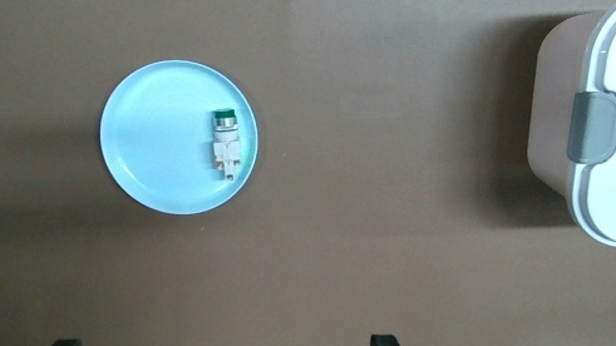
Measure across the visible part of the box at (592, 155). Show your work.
Real span ≈ 20.6 cm
Edge pixels: (592, 14), (592, 236)
Apparent span = 236 − 14 = 222 px
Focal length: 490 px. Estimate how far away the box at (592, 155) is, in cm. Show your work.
Depth = focal length × real span ÷ apparent span = 490 × 20.6 ÷ 222 = 45.5 cm
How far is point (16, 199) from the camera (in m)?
0.609
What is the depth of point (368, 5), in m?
0.545
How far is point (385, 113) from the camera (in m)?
0.576
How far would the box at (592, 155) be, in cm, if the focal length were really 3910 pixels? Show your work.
Depth = focal length × real span ÷ apparent span = 3910 × 20.6 ÷ 222 = 362.8 cm
